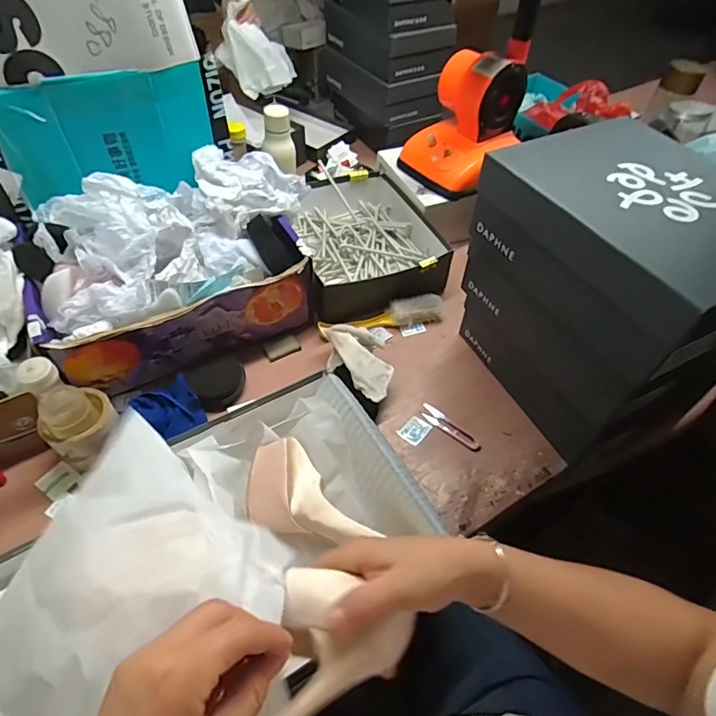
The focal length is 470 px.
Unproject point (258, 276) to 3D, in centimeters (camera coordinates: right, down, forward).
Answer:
(-16.1, -13.1, 76.3)

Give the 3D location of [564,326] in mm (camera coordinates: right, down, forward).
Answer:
(244, -37, 560)

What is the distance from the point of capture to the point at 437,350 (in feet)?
2.674

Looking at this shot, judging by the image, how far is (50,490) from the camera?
638 millimetres

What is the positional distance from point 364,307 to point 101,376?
0.428m

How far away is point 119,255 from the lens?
2.222ft

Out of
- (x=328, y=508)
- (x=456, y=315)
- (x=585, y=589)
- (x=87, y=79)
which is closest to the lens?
(x=585, y=589)

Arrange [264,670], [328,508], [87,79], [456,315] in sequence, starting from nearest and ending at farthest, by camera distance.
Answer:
1. [264,670]
2. [328,508]
3. [87,79]
4. [456,315]

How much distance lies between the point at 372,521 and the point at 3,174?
740 millimetres

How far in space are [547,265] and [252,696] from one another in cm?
48.5

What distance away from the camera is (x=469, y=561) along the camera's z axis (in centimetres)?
35.4

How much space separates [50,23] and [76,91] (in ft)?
0.273

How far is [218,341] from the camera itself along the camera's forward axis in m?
0.766

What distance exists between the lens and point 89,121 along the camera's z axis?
2.331 feet

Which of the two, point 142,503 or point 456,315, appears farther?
point 456,315

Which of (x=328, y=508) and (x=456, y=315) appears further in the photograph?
(x=456, y=315)

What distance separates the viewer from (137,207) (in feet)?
2.277

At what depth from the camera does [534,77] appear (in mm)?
1245

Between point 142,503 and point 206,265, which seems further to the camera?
point 206,265

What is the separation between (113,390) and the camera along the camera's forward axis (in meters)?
0.736

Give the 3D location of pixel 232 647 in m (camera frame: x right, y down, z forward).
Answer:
(-0.062, 0.143, 0.233)

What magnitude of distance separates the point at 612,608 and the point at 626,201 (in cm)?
39.4

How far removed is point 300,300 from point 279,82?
0.660 metres
